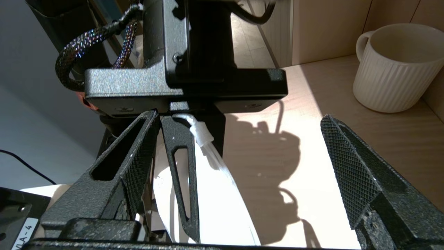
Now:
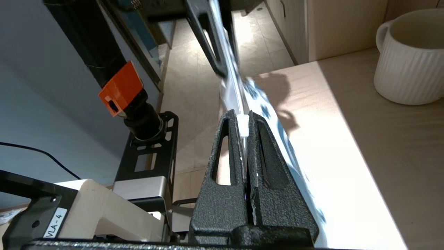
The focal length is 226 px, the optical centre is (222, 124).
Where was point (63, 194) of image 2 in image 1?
[34, 202]
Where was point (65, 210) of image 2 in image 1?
[36, 220]
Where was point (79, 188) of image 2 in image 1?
[52, 194]
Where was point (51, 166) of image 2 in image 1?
[15, 163]
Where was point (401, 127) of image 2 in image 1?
[377, 134]
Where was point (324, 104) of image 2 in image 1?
[306, 109]
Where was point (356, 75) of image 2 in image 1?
[336, 81]
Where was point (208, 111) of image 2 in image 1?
hidden
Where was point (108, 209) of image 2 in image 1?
hidden
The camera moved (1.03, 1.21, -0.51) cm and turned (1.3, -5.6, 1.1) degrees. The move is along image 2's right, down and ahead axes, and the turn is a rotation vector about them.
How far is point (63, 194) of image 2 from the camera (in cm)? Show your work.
Match in image 1: (34, 202)
Lens distortion: small
Corrected for the turn = (34, 202) rotated by (-1.3, 5.6, -1.1) degrees = (69, 205)
Disparity in y = 205 - 194 = 11 px
Pixels from centre = 205 - 124 = 81 px
Depth = (focal length × move down - pixels from centre × move ahead) / disparity = (226 × 1.21 - 81 × (-0.51)) / 11 = (273.46 - (-41.31)) / 11 = 314.77 / 11 = 28.6 cm
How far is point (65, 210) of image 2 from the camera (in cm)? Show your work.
Match in image 1: (36, 220)
Lens distortion: small
Corrected for the turn = (36, 220) rotated by (-1.3, 5.6, -1.1) degrees = (71, 222)
Disparity in y = 222 - 210 = 12 px
Pixels from centre = 222 - 124 = 98 px
Depth = (focal length × move down - pixels from centre × move ahead) / disparity = (226 × 1.21 - 98 × (-0.51)) / 12 = (273.46 - (-49.98)) / 12 = 323.44 / 12 = 27.0 cm
